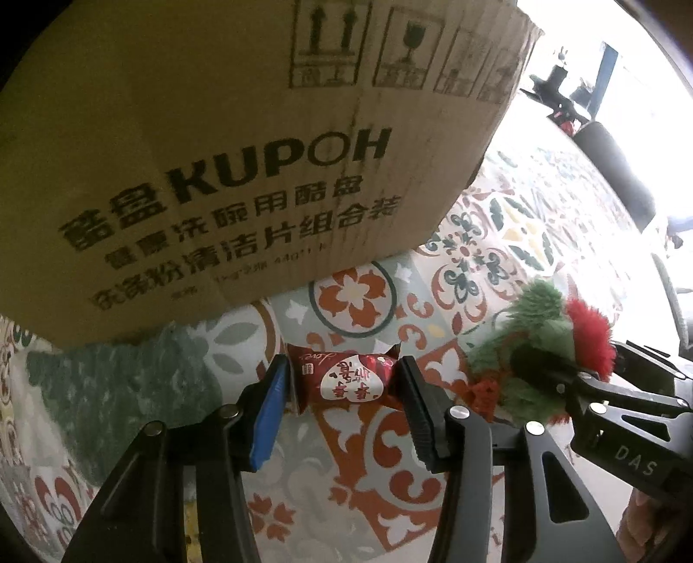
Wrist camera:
How do the spot at (241, 419) and the red snack packet @ (351, 381) compare, which is closer to the camera? the spot at (241, 419)
Tell me the distance from the viewpoint to the big cardboard box @ (216, 173). No need to be exact. 6 centimetres
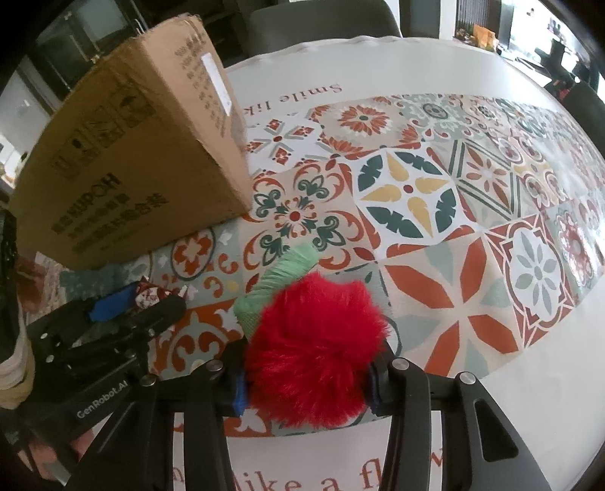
How do the cardboard box @ (132, 170) and the spot at (234, 394) compare, which is closer to the camera? the spot at (234, 394)
Tell me the distance from the viewpoint to the spot at (334, 445). No need to be exact. 11 centimetres
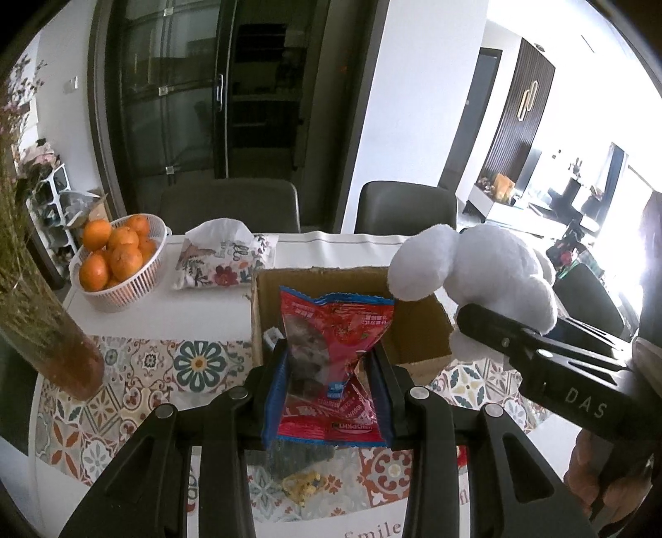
How do the toy @ (492, 273) and the spot at (507, 160) compare, which is closer to the camera? the toy @ (492, 273)
Tell me the distance from the viewpoint to the table @ (198, 311). No need to be exact. 42 centimetres
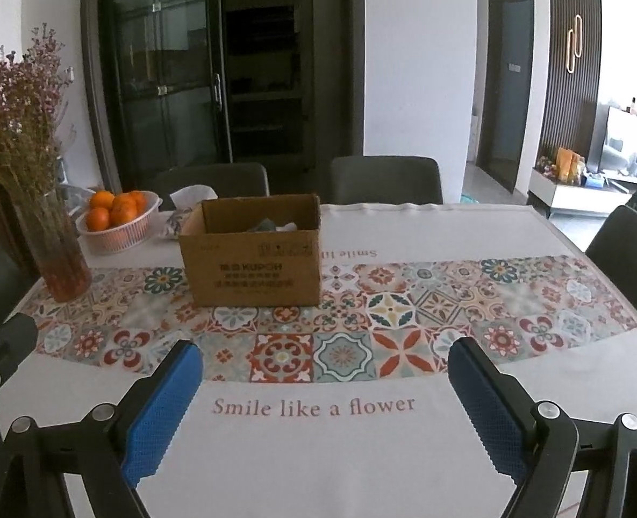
How do the table @ (561, 255) and the cardboard box @ (256, 250) compare, which is closer to the camera? the cardboard box
Tell me the distance from the viewpoint to the spot at (489, 16). No need to be exact. 260 centimetres
